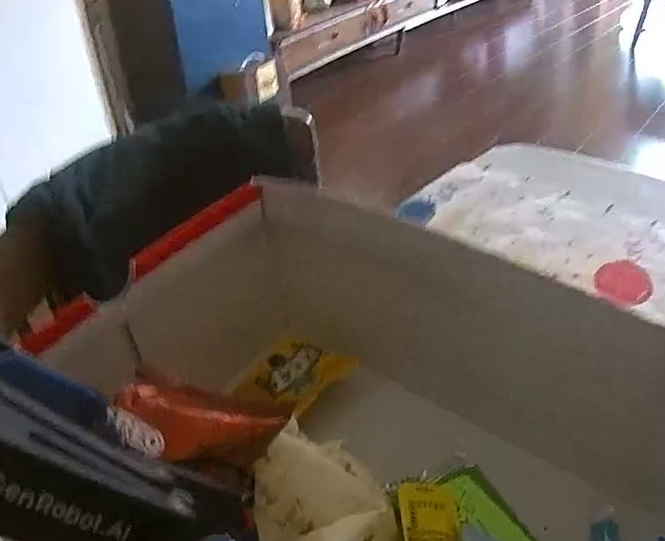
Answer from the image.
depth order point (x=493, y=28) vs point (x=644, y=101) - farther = point (x=493, y=28)
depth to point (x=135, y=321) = 0.31 m
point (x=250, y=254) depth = 0.36 m
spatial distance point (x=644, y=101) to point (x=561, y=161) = 2.29 m
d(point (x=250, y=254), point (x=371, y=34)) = 2.62 m
